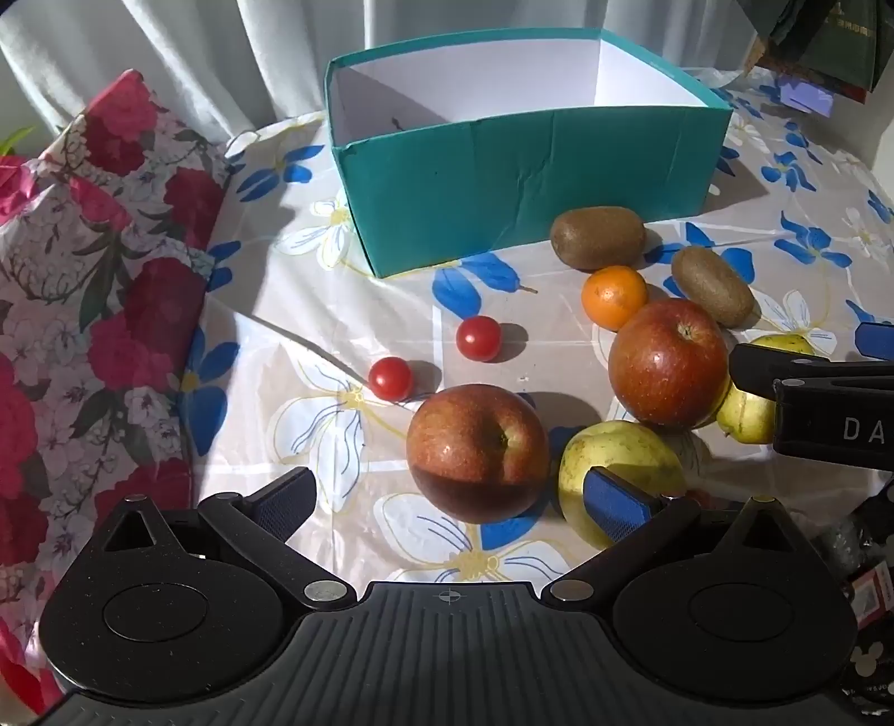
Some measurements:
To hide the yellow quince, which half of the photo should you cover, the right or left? right
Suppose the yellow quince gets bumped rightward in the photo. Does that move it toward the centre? no
